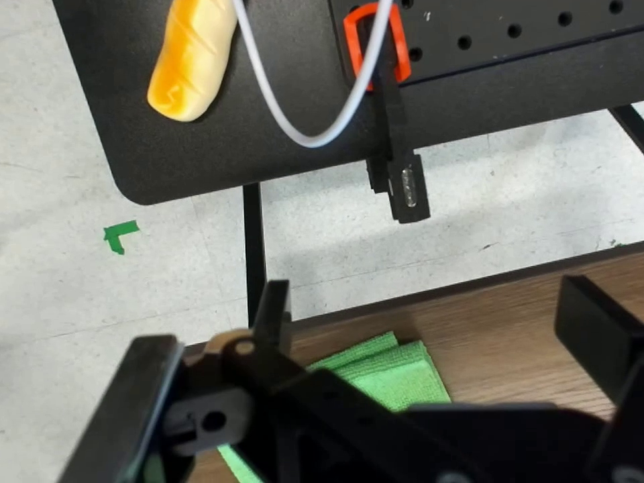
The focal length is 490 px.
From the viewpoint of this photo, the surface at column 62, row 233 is 102.7 cm away.
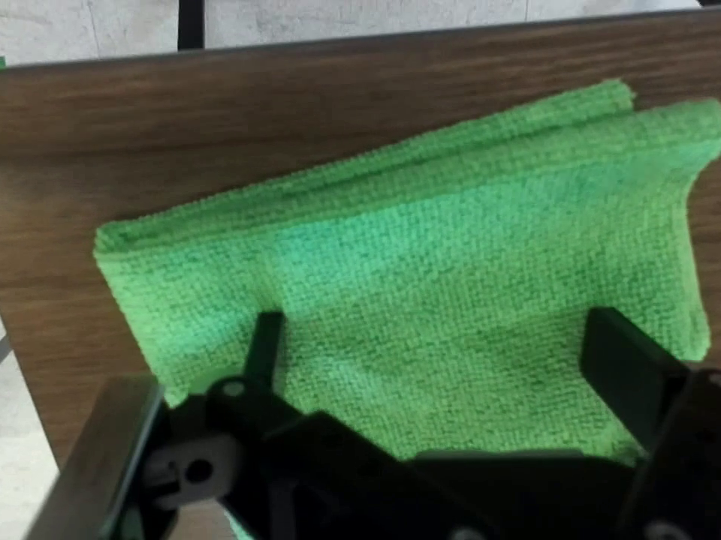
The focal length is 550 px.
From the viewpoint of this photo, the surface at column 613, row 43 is 14.4 cm away.
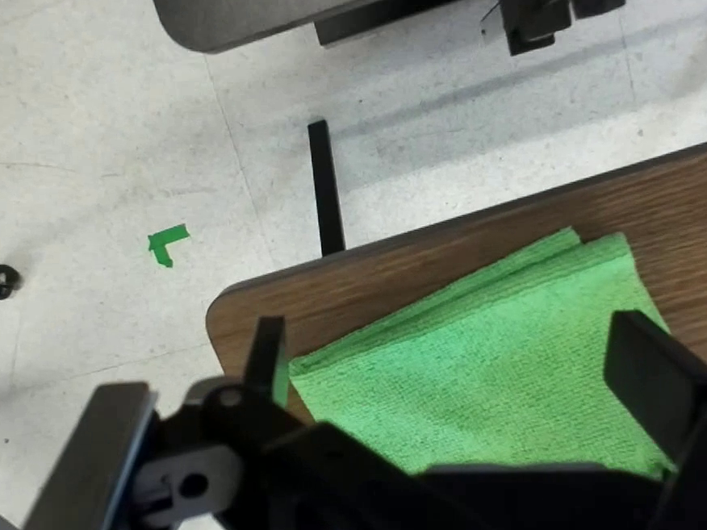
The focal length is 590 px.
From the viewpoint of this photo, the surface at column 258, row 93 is 92.1 cm away.
